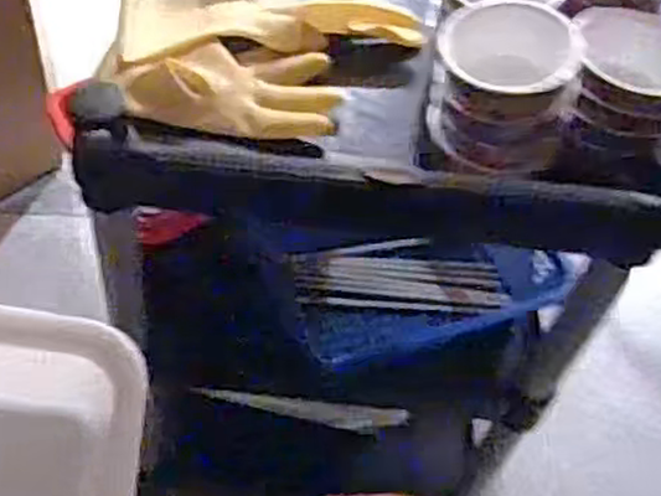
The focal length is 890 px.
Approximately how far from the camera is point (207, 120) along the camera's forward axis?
0.75m

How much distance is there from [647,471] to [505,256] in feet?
2.28

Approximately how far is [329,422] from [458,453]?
170 millimetres

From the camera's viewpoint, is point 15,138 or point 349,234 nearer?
point 349,234

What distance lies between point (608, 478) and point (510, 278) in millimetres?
673

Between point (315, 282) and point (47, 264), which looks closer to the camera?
point (315, 282)

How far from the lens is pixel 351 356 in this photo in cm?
115.5

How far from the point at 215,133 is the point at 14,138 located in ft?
3.12

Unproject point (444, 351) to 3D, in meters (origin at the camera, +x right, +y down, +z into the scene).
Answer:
(0.139, 0.126, 1.141)

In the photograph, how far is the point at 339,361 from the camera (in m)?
1.15

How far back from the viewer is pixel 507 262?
1.06m

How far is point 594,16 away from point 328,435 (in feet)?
2.27

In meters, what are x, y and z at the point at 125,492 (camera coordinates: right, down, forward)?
(-0.101, 0.119, 0.445)

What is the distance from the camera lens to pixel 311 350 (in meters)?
1.15

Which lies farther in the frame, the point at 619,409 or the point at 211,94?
the point at 619,409

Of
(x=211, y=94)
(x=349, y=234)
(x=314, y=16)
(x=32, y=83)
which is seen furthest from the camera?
(x=32, y=83)

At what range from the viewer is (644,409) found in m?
1.56

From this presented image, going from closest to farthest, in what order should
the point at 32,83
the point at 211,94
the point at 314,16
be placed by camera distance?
the point at 211,94
the point at 314,16
the point at 32,83

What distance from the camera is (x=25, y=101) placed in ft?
5.15

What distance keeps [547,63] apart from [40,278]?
124.1 cm

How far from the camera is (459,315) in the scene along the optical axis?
1.11m

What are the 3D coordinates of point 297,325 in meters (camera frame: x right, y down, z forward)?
(-0.044, 0.096, 1.137)

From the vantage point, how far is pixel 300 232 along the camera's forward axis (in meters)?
1.09
